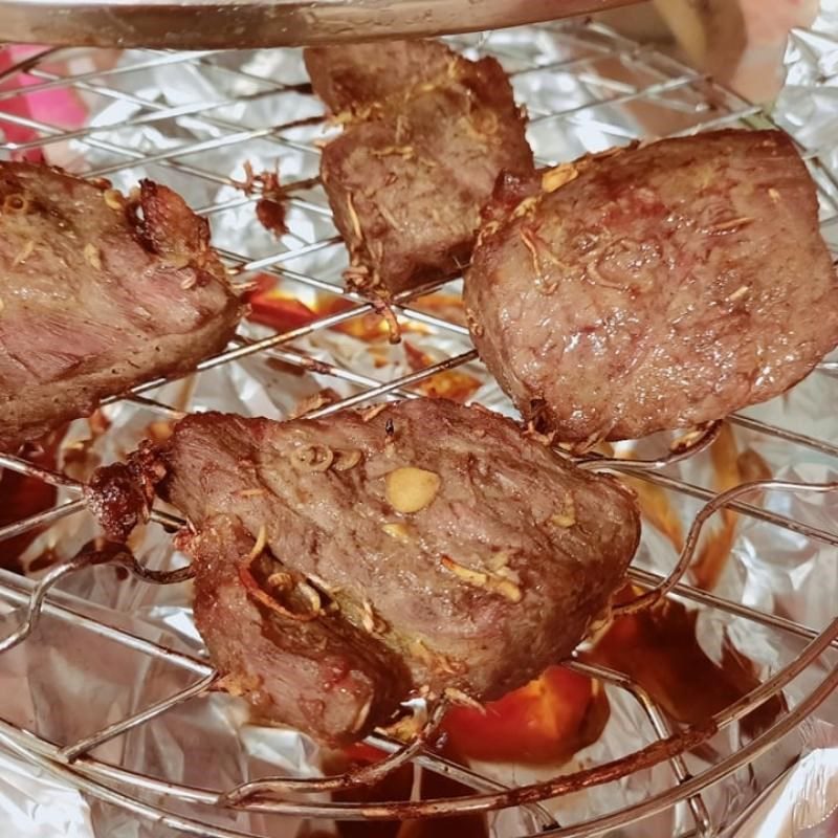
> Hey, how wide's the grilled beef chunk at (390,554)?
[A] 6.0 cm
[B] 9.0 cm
A
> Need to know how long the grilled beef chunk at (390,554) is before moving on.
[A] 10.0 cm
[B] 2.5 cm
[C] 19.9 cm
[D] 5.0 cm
A
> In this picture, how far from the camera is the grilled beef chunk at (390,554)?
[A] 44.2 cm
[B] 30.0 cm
B
